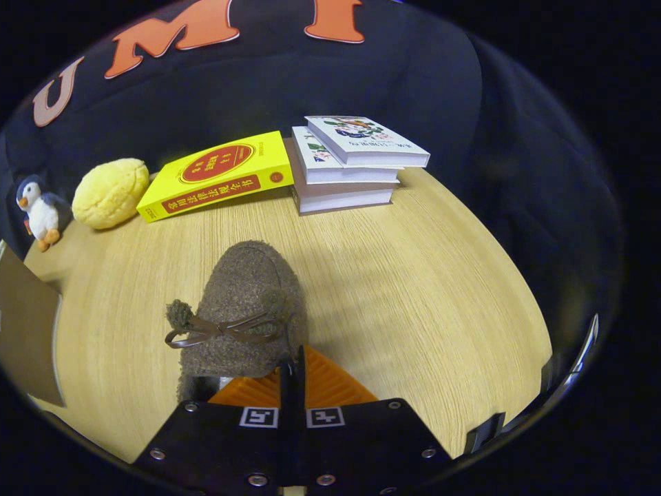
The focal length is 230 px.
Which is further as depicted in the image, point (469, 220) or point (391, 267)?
point (469, 220)

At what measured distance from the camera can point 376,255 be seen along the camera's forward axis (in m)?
0.284

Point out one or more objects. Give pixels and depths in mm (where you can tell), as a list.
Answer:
- worktop (397, 275): 262 mm
- stacked books (350, 164): 308 mm
- yellow book (219, 175): 289 mm
- shoe (243, 304)

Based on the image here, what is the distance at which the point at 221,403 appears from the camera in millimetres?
66

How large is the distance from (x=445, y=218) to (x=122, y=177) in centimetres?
55.8

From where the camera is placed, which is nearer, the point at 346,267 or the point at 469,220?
the point at 346,267

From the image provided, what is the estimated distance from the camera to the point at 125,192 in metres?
0.246

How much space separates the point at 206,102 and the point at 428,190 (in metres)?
0.554

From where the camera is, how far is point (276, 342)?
4.73 inches

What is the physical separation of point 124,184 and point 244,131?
0.338m

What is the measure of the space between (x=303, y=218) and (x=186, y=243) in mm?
173

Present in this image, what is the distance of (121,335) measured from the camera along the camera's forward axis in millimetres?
155

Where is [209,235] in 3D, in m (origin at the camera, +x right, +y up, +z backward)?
(-0.168, 0.022, -0.283)

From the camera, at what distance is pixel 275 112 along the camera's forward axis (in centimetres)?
45.1

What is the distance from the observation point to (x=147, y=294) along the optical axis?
0.664ft

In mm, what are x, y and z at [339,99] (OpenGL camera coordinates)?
(44, 439, -464)

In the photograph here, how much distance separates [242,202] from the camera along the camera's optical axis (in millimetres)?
339
